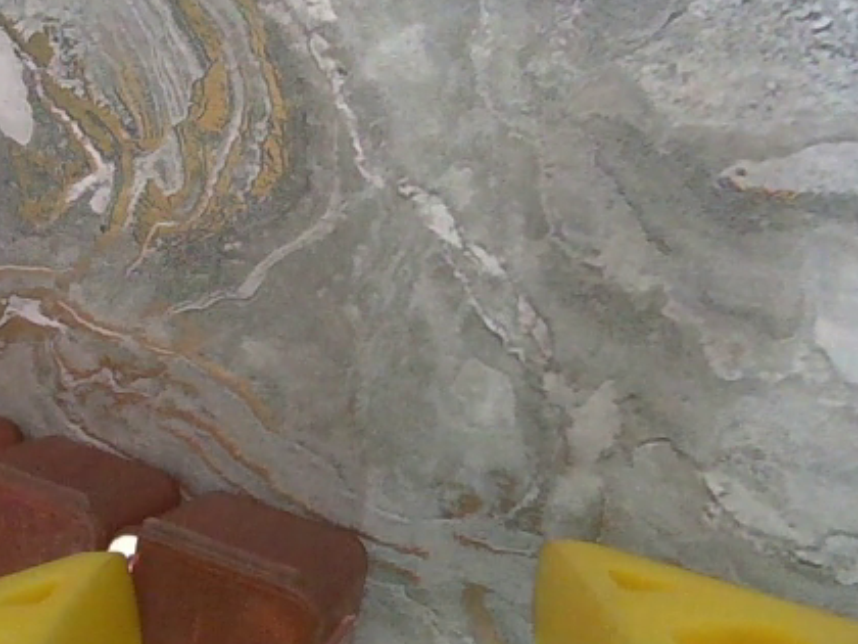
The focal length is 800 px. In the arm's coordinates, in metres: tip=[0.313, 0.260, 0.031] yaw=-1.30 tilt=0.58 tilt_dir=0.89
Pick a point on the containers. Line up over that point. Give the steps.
Containers: pixel (7, 528)
Spot straight below the gripper: (335, 584)
Error right in the image ≈ -0.043 m
Error up in the image ≈ 0.005 m
Image right, in the arm's axes = (cos(yaw), sin(yaw)) = (cos(-1.30), sin(-1.30)) = (0.267, -0.964)
Image up, in the arm's axes = (-sin(yaw), cos(yaw)) = (0.964, 0.267)
Move = error right × image right + error up × image up = -0.043 × (0.267, -0.964) + 0.005 × (0.964, 0.267) = (-0.007, 0.043) m
Goal = tip + move = (0.313, 0.260) + (-0.007, 0.043) = (0.306, 0.303) m
Distance to move = √((-0.007)² + 0.043²) = 0.044 m
Lined up before the move (within 0.02 m)? 0.044 ≥ 0.02, so no
